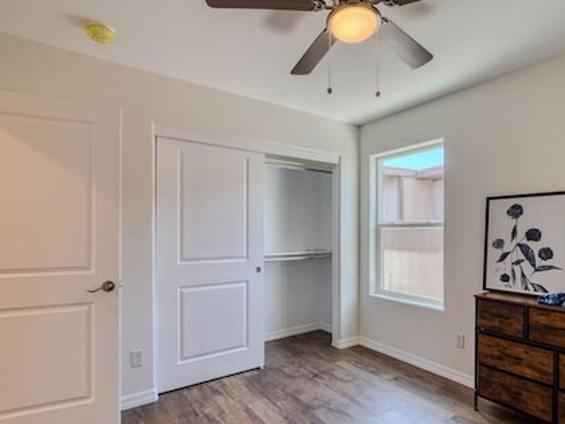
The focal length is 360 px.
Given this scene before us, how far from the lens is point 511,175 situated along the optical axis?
2.50m

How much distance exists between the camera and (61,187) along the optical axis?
2343 millimetres

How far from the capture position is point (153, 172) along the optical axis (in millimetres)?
2815

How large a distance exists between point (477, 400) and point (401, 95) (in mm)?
2417

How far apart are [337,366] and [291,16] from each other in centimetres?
277

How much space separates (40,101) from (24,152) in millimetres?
317

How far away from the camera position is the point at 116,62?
2706 mm

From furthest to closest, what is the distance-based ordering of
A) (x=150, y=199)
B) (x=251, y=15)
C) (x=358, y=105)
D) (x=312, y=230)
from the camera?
(x=312, y=230) → (x=358, y=105) → (x=150, y=199) → (x=251, y=15)

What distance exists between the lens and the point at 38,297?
2262 millimetres

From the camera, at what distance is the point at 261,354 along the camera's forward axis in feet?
10.7

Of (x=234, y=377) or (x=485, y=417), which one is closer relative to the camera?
(x=485, y=417)

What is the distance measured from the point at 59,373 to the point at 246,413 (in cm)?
118

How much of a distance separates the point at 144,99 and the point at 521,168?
2784 millimetres

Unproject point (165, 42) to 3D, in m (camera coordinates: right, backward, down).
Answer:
(-0.71, -2.40, -1.05)

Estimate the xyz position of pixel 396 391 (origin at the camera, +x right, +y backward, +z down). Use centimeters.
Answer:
(89, -266, 140)

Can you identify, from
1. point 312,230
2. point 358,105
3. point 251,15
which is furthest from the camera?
point 312,230

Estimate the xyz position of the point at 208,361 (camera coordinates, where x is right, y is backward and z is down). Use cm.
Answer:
(-60, -302, 125)

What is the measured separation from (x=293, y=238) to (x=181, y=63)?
2.28m

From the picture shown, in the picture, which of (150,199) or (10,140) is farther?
(150,199)

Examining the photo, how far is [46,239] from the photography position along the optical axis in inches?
90.6

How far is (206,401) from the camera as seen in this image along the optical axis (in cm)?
267

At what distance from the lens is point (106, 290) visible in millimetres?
2383

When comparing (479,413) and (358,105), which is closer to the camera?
(479,413)
